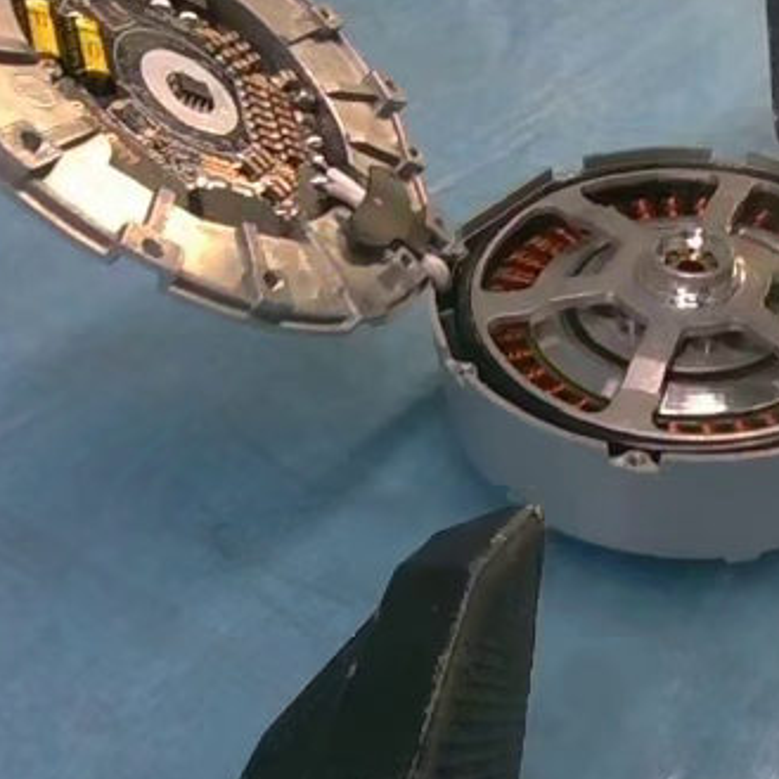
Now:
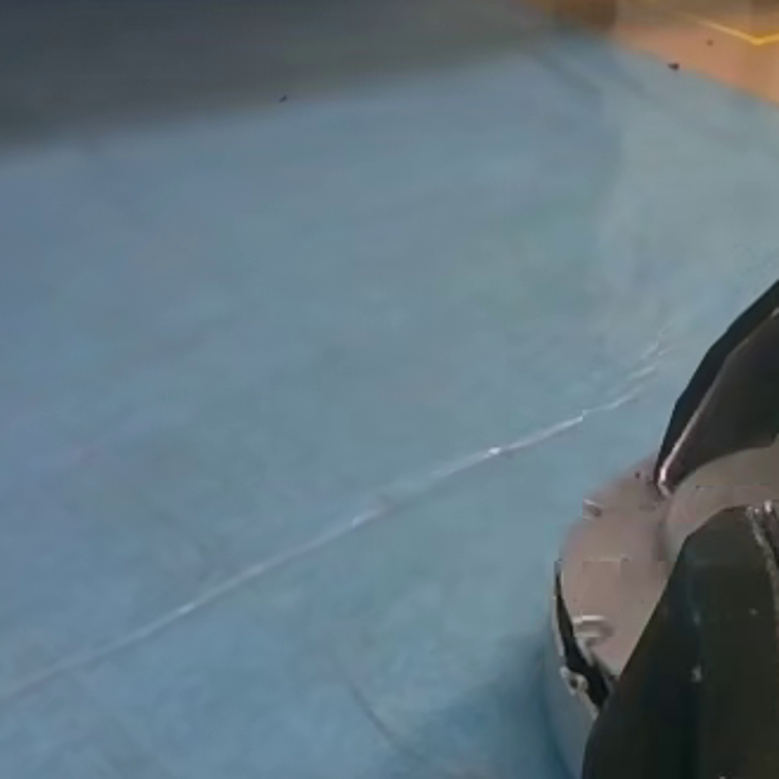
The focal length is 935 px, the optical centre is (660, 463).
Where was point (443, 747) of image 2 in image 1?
[353, 479]
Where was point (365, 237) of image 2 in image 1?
hidden
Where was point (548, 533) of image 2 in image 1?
hidden
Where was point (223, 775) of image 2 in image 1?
[124, 537]
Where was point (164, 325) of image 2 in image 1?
hidden
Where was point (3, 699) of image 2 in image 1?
out of view
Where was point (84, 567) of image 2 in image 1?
out of view
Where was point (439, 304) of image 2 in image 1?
hidden
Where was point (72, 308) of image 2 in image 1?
out of view
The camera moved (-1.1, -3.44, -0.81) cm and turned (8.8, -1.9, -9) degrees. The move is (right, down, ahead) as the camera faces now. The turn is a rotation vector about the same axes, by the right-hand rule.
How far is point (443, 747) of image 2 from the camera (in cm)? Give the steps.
Match in image 1: (353, 479)
Lens distortion: small
Corrected for the turn = (353, 479) rotated by (-8.8, 1.9, 9) degrees = (374, 576)
Shift in y = 576 − 747 = -171 px
Pixels from centre = 576 − 463 = 113 px
Depth = (focal length × move down − pixels from centre × move ahead) ÷ shift = (935 × (-3.44) − 113 × (-0.81)) ÷ (-171) = (-3216.4 − (-91.53)) ÷ (-171) = -3124.87 ÷ (-171) = 18.3 cm
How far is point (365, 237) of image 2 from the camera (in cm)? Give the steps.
Match in image 1: hidden, so can't triangulate
Depth ≈ 34.8 cm
